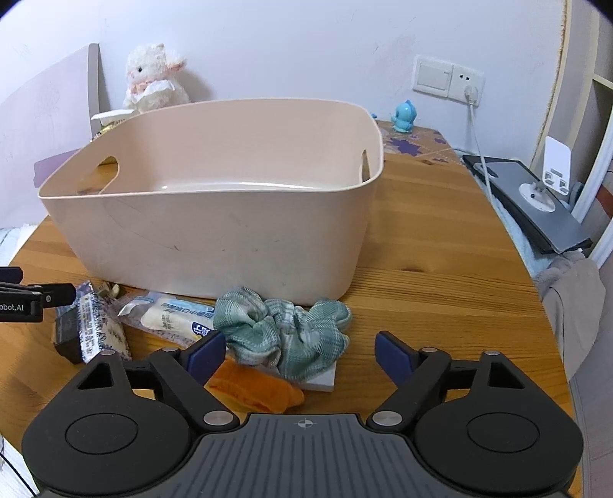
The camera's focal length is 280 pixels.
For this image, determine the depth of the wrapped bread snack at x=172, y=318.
20.1cm
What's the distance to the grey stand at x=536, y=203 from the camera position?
43.8cm
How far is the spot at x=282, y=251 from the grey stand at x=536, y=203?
57.6cm
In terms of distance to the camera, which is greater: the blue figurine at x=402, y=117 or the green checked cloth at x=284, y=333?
The blue figurine
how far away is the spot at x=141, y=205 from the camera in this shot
14.8cm
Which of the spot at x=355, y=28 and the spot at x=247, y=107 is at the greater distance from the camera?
The spot at x=355, y=28
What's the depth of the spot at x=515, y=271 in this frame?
26.6cm
